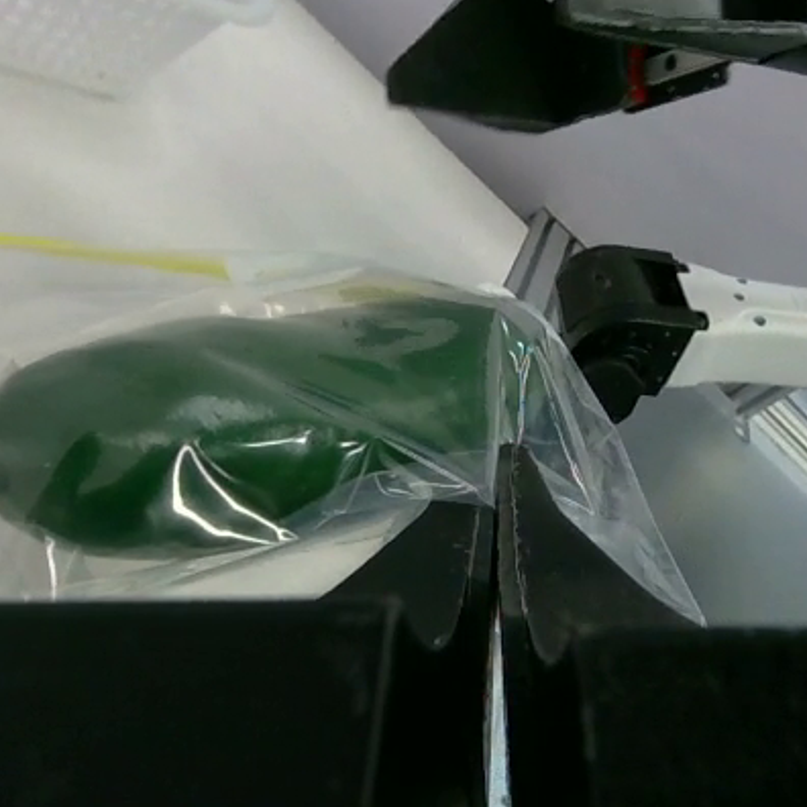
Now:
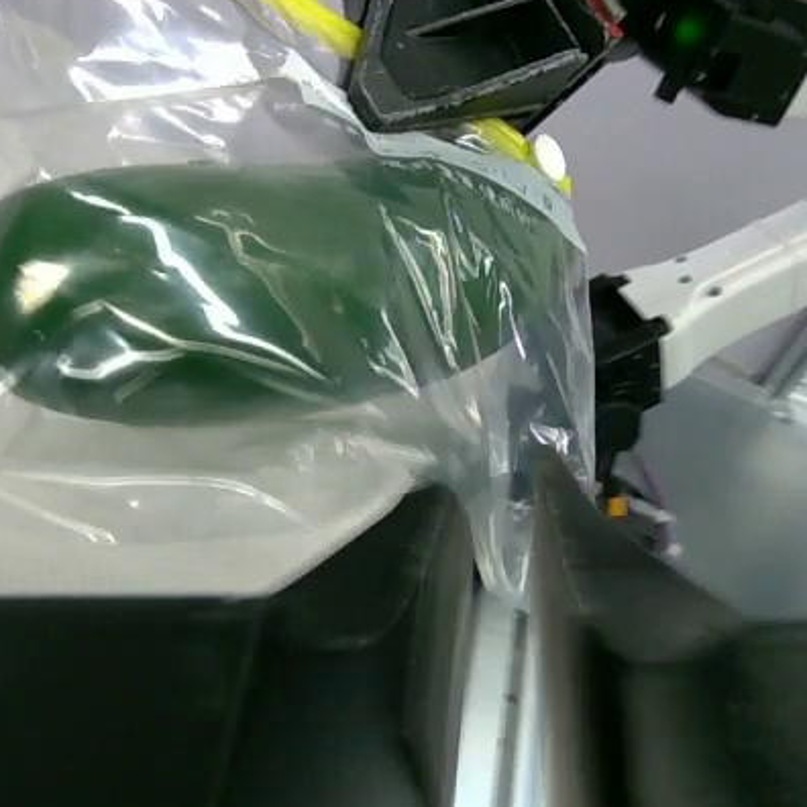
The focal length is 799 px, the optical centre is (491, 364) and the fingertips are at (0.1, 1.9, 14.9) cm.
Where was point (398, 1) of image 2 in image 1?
out of view
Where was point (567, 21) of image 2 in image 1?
out of view
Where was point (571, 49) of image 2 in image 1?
[800, 23]
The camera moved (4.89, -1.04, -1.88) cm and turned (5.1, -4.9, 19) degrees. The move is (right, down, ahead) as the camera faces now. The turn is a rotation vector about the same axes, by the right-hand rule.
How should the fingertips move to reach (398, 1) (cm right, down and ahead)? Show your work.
Match in image 1: out of view, so can't triangulate
Depth: about 21.0 cm
Right of the camera = (x - centre x) * depth / focal length = (398 - 491) * 21.0 / 799 = -2.4 cm
Down from the camera = (y - centre y) * depth / focal length = (1 - 364) * 21.0 / 799 = -9.5 cm
Offset = (right, down, depth) - fingertips = (-2.4, -9.5, 21.0) - (0.1, 1.9, 14.9) = (-2.5, -11.4, 6.1) cm
Between the fingers? no
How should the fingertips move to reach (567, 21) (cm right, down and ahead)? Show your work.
Match in image 1: out of view, so can't triangulate
Depth: about 23.5 cm
Right of the camera = (x - centre x) * depth / focal length = (567 - 491) * 23.5 / 799 = 2.2 cm
Down from the camera = (y - centre y) * depth / focal length = (21 - 364) * 23.5 / 799 = -10.1 cm
Offset = (right, down, depth) - fingertips = (2.2, -10.1, 23.5) - (0.1, 1.9, 14.9) = (2.1, -12.0, 8.6) cm
Between the fingers? no
